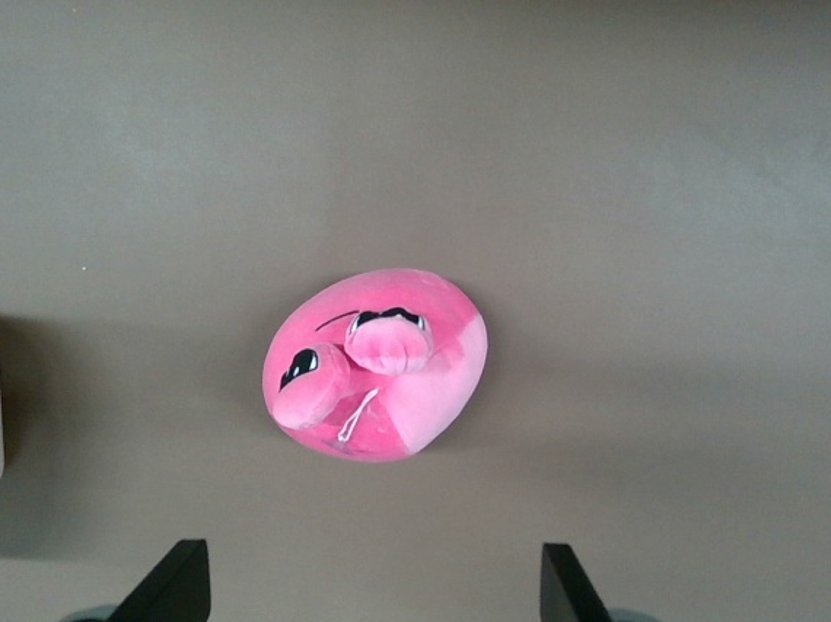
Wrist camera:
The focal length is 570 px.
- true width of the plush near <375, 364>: 174 millimeters
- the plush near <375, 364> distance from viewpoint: 356 millimeters
